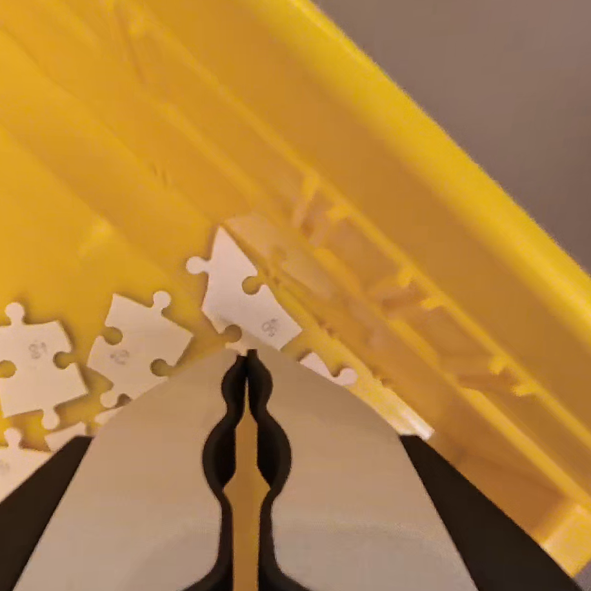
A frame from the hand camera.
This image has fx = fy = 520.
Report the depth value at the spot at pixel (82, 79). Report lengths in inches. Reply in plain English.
Its depth is about 5.8 in.
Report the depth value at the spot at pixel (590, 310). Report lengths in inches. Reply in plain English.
Its depth is about 2.8 in.
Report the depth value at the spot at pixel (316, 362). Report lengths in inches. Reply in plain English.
Its depth is about 6.6 in.
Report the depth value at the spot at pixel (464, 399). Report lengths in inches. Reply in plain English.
Its depth is about 4.9 in.
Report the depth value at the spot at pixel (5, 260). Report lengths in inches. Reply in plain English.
Its depth is about 6.4 in.
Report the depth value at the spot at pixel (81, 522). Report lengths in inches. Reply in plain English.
Its depth is about 2.8 in.
